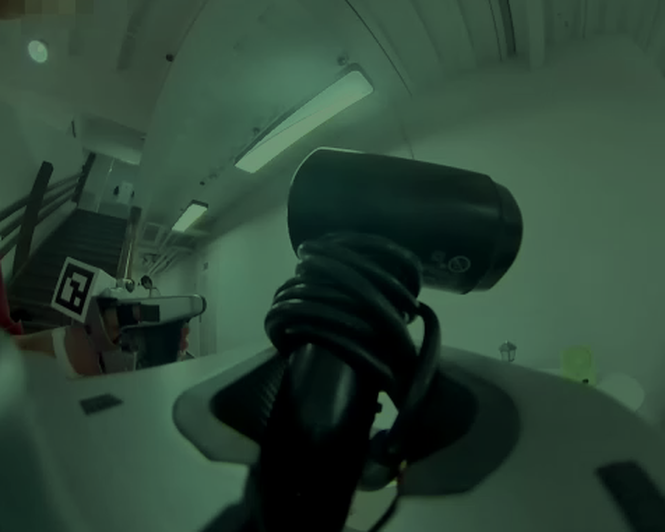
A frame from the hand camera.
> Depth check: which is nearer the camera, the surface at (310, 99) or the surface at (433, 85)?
the surface at (310, 99)
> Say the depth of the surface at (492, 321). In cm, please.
approx. 89.5 cm
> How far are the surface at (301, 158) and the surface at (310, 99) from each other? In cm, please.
approx. 112.9 cm
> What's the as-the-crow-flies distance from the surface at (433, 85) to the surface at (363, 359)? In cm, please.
approx. 185.1 cm
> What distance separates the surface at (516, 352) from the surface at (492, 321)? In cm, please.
approx. 19.9 cm
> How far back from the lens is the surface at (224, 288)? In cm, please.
approx. 275.3 cm
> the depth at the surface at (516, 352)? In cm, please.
approx. 80.2 cm
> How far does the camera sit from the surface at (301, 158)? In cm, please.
approx. 201.0 cm
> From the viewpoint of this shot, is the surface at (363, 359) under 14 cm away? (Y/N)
Y
